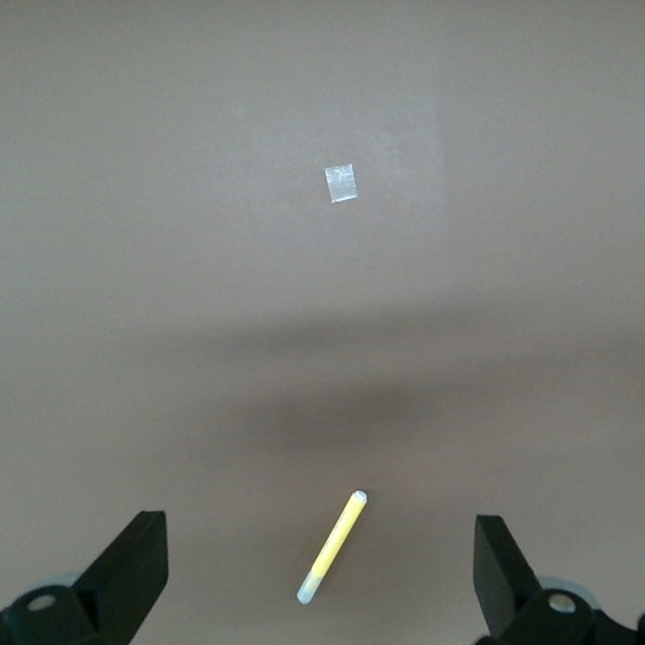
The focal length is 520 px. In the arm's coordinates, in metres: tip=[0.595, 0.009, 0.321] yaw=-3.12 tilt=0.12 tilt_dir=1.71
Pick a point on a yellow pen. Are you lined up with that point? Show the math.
Yellow pen: pixel (358, 500)
Going straight down, the gripper lands at: (338, 323)
Offset right in the image: about 0.015 m
Offset up in the image: about -0.176 m
Image right, in the arm's axes = (cos(yaw), sin(yaw)) = (cos(-3.12), sin(-3.12)) = (-1.000, -0.022)
Image up, in the arm's axes = (-sin(yaw), cos(yaw)) = (0.022, -1.000)
Move = offset right * image right + offset up * image up = 0.015 * (-1.000, -0.022) + (-0.176) * (0.022, -1.000) = (-0.019, 0.176) m
Target = tip + move = (0.595, 0.009) + (-0.019, 0.176) = (0.576, 0.185) m
Distance to move = sqrt((-0.019)^2 + 0.176^2) = 0.177 m
Lined up (within 0.02 m)? 0.177 >= 0.02, so no
